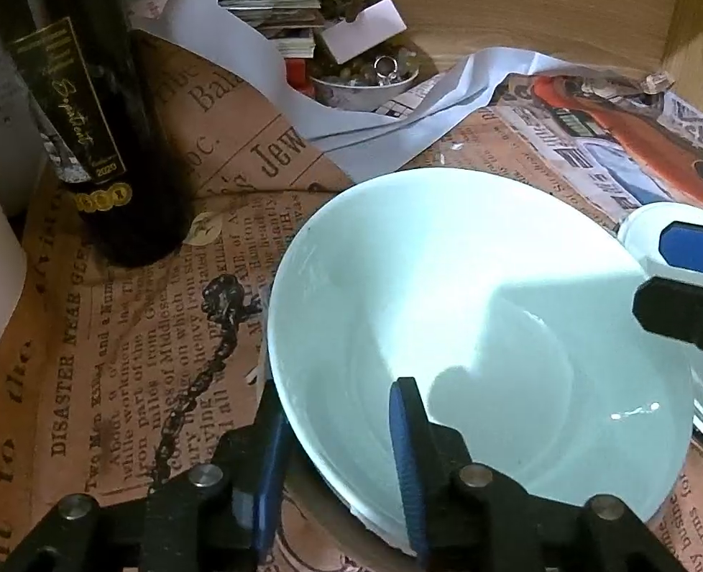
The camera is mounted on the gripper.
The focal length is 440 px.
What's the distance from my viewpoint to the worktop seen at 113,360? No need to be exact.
21 cm
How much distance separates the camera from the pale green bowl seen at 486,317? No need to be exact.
18 cm
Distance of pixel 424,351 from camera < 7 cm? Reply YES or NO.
NO
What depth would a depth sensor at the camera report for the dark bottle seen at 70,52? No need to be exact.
15 cm
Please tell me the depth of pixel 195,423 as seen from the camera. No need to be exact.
18 cm
